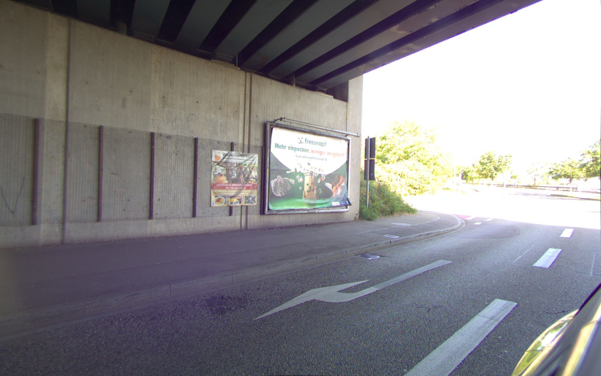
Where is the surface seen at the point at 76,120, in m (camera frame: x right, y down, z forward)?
(-4.55, -1.26, 6.43)

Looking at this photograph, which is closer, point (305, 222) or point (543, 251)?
point (543, 251)

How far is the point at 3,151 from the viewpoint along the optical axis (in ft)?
18.8

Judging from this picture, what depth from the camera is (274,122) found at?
9503mm

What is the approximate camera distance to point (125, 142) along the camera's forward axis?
703 cm

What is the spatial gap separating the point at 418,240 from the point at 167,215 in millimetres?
7014

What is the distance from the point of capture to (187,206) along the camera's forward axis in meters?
7.97

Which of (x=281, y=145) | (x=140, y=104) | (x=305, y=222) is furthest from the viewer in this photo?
(x=305, y=222)

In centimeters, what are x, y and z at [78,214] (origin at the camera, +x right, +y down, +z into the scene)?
(-455, 60, 649)

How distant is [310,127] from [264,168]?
2322 millimetres

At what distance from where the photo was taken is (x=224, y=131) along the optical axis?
339 inches

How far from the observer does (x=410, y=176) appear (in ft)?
159

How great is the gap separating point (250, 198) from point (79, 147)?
431 centimetres

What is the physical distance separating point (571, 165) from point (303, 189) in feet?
222

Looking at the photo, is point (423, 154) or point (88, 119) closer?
point (88, 119)

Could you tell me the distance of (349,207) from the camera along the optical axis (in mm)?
11964

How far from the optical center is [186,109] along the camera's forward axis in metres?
7.93

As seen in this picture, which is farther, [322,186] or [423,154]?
[423,154]

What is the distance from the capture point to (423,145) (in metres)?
55.1

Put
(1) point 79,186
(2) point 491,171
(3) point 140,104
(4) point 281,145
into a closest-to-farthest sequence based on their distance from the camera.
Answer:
(1) point 79,186
(3) point 140,104
(4) point 281,145
(2) point 491,171

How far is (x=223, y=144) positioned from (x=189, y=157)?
1.03 meters

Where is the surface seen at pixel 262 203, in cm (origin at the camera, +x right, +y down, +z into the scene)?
(-103, 55, 941)

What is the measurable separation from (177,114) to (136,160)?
1.48 m
